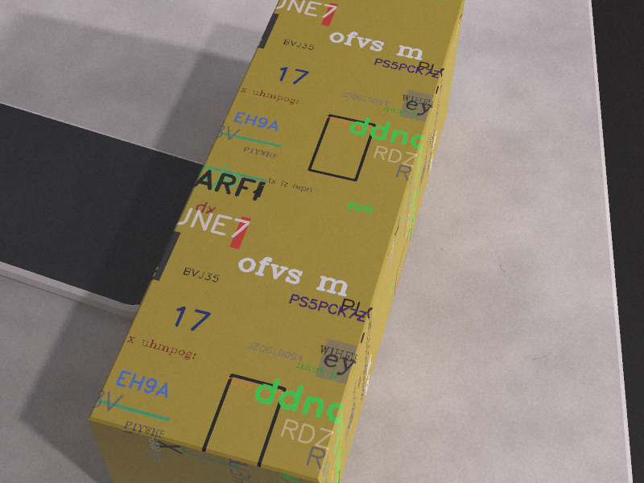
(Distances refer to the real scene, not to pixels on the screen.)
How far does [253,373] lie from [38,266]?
128mm

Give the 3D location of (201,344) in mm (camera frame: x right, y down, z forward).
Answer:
(-36, 31, 302)

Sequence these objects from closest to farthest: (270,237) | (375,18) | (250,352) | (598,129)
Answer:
(250,352) < (270,237) < (375,18) < (598,129)

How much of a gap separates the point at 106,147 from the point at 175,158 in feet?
0.097

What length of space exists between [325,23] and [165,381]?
15.6 cm

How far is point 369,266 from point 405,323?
69 mm

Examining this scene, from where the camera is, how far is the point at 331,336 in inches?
11.95

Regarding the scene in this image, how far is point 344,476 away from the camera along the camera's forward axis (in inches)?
13.65

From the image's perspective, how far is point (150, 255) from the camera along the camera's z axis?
0.388 metres

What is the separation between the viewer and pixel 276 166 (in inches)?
13.44

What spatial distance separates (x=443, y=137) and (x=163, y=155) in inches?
4.67

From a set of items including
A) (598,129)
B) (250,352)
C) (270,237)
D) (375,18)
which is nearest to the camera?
(250,352)

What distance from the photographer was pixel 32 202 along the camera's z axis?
403mm

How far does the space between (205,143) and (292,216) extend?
0.115 metres

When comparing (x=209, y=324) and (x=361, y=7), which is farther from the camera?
(x=361, y=7)

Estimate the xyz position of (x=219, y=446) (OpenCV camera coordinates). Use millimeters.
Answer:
(-28, 57, 283)

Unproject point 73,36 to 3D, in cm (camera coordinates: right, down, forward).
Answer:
(-11.4, -9.4, 46.8)

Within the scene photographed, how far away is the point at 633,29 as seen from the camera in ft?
4.691

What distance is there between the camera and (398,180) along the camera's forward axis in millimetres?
338

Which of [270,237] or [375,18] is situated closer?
[270,237]

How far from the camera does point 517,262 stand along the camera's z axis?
1.305 ft

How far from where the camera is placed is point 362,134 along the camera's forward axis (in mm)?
350
